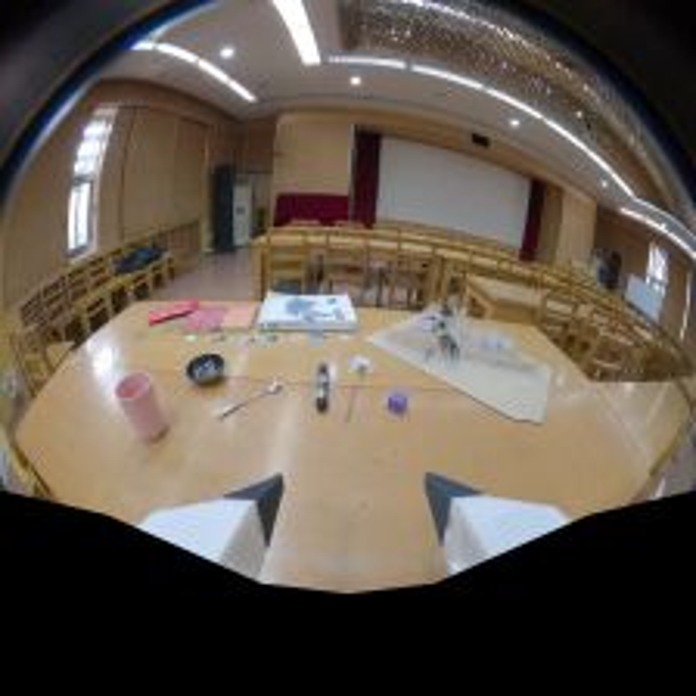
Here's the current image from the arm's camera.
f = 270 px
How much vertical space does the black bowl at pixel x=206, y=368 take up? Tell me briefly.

I'd say 2.8 cm.

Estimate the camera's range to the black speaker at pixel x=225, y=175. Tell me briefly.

About 451.5 cm from the camera.

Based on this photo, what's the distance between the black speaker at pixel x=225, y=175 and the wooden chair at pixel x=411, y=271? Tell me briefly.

That's roughly 480.9 cm.

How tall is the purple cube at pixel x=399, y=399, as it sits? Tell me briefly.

It's 2.7 cm tall.

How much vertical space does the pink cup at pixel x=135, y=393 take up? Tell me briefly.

Its top is 10.1 cm up.

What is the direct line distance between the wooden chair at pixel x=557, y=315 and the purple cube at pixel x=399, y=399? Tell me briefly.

Roughly 149.6 cm in a straight line.

